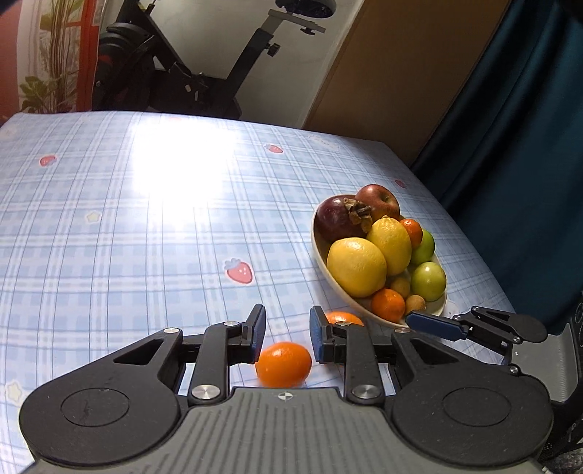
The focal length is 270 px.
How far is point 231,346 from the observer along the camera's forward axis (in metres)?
0.092

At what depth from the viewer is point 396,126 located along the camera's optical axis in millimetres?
591

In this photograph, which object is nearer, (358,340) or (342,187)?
(358,340)

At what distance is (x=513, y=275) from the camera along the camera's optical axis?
40.6 cm

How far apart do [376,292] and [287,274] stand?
0.090m

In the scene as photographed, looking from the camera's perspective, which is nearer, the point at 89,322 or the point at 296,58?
the point at 89,322

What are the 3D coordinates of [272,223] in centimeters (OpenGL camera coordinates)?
(-2.0, 2.1, -29.7)

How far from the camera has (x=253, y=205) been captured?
306 millimetres

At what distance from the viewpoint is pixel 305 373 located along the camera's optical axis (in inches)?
6.89

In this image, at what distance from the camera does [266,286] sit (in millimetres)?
241

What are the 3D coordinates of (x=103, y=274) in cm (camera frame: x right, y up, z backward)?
(-15.9, -2.7, -18.6)

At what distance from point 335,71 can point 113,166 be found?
508mm

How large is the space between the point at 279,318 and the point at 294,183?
201 millimetres

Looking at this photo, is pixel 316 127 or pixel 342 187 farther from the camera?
pixel 316 127

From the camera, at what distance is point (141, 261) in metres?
0.209

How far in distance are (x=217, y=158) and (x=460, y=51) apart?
0.596m

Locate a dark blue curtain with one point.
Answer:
[517,146]

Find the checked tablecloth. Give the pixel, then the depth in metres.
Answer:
(109, 218), 0.222 metres

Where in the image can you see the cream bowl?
(320,255)

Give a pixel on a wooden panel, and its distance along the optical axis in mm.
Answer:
[400,73], 491 mm

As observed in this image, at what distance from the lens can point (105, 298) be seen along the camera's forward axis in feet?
0.574
